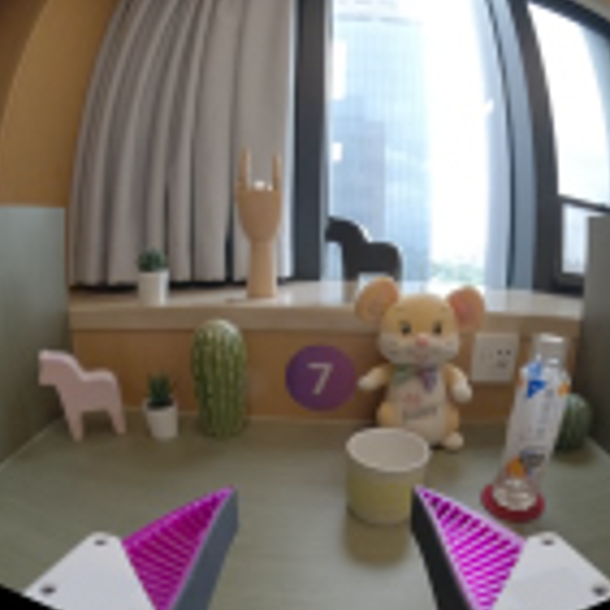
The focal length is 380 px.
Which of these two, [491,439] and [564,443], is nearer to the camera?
[564,443]

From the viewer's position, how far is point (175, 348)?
2.095ft

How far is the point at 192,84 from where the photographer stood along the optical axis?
2.729 ft

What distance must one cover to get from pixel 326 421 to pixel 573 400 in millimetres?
429

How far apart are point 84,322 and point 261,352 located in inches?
14.35

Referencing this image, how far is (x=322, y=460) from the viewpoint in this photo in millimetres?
514

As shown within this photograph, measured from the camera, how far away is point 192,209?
2.930 ft

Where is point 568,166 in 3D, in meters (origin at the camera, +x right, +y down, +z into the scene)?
(0.942, -0.537, 1.056)

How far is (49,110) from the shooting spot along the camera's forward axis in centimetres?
76.2

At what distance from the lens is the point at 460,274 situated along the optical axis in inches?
47.55

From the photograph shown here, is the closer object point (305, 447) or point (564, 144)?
point (305, 447)

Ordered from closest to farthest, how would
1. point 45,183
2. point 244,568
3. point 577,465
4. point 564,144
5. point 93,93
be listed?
point 244,568 < point 577,465 < point 45,183 < point 93,93 < point 564,144

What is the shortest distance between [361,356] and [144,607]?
573 mm

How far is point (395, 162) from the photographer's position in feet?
3.794

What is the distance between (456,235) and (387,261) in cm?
67.2

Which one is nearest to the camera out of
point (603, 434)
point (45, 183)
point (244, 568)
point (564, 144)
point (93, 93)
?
point (244, 568)

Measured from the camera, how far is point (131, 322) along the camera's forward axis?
638 mm

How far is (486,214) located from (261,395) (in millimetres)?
1000

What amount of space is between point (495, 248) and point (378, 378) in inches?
35.57

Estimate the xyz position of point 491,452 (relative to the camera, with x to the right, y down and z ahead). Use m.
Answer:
(0.293, 0.225, 0.511)

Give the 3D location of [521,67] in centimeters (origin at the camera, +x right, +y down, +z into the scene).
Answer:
(73.0, -86.3, 95.0)

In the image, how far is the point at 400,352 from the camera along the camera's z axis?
517 millimetres
